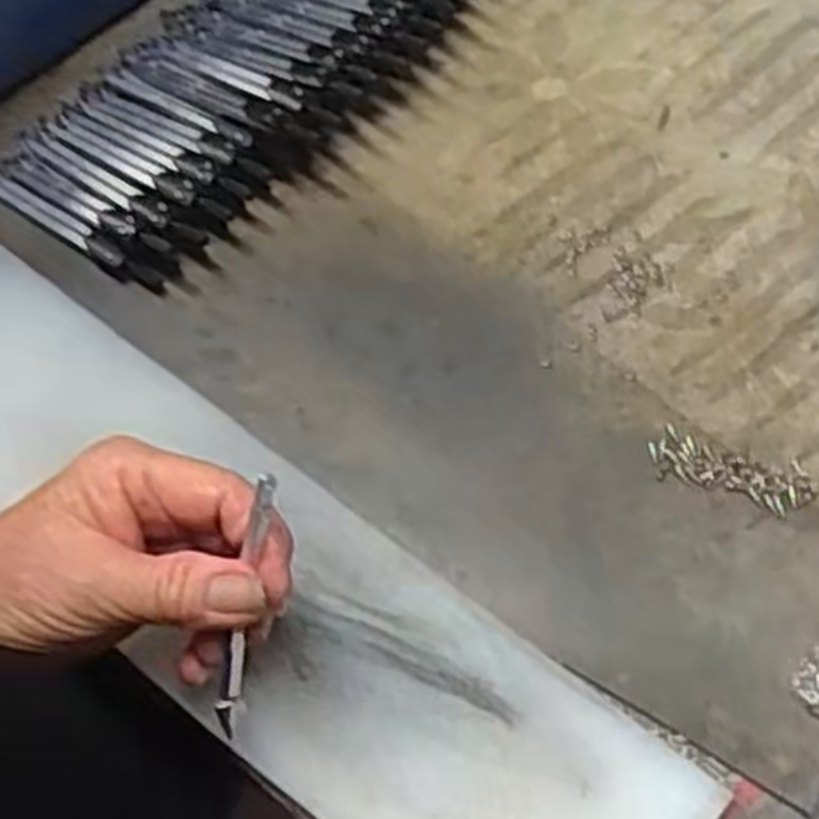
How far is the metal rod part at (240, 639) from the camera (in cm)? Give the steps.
Opposite edges: (267, 473), (224, 732)
Actual size ≈ 8.0 cm
Size in pixels = √((267 − 224)² + (732 − 473)²) = 263 px
Focal length ≈ 1150 px
Depth = focal length × actual size / size in pixels = 1150 × 8.0 / 263 = 35.0 cm
